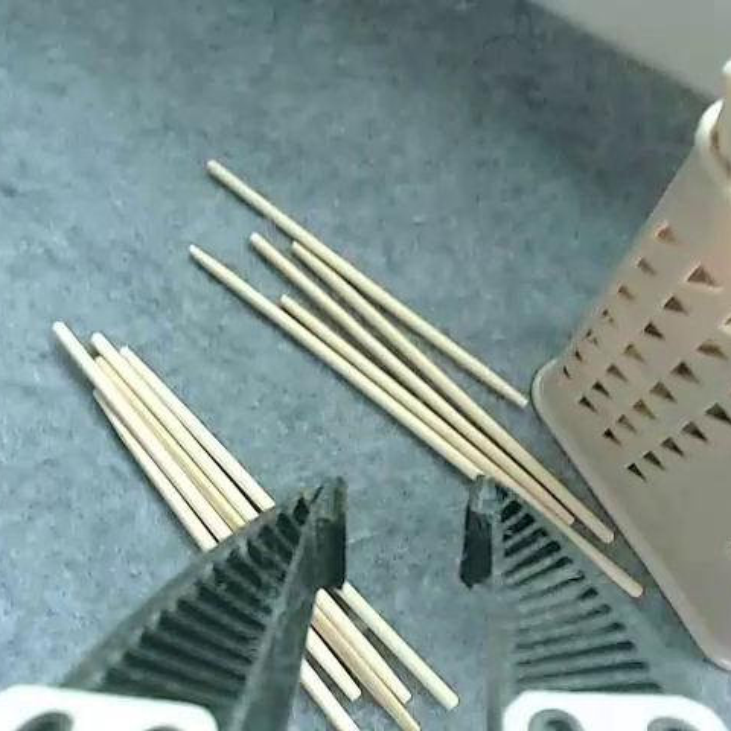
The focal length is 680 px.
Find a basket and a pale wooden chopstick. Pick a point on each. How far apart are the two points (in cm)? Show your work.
Basket: at (699, 399), depth ≈ 20.4 cm
Pale wooden chopstick: at (297, 232), depth ≈ 32.7 cm
Difference in the image plane ≈ 15.5 cm
Depth difference = 32.7 − 20.4 = 12.3 cm
Straight-line distance = √(difference in the image plane² + depth difference²) = √(15.5² + 12.3²) = 19.8 cm
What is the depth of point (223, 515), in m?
0.266
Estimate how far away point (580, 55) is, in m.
0.408
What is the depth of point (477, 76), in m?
0.392
